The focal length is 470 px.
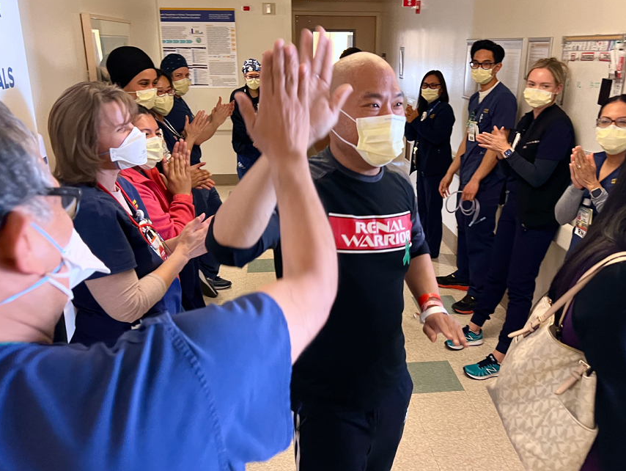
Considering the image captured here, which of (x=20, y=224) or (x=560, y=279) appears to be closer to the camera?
(x=20, y=224)

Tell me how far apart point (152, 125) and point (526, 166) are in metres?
1.98

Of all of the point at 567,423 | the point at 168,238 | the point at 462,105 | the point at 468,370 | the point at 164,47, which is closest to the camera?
the point at 567,423

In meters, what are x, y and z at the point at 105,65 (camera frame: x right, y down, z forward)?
(-1.30, -1.06, 2.91)

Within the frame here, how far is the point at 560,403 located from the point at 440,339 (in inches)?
75.8

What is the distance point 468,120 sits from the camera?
356cm

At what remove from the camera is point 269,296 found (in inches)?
24.6

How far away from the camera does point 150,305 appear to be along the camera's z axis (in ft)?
4.49

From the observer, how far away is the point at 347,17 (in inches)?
301

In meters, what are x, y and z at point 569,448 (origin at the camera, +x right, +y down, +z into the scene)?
(0.62, 0.52, 1.16)

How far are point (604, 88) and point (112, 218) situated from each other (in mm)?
2429

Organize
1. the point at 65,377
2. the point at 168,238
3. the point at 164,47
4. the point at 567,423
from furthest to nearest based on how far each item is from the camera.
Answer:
the point at 164,47, the point at 168,238, the point at 567,423, the point at 65,377

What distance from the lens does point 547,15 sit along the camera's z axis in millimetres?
2909

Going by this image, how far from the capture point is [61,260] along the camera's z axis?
2.03 feet

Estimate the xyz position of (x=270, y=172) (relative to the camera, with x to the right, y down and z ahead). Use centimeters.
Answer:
(-7, -11, 80)

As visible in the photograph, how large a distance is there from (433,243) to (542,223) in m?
1.60

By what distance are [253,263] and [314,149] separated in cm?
283

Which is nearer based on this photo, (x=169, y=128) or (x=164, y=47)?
(x=169, y=128)

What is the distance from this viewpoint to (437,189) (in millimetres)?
4102

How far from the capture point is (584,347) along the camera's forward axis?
1.09 m

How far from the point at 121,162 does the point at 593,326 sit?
1.39 meters

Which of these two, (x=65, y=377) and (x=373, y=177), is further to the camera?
(x=373, y=177)

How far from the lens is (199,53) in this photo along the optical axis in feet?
20.2
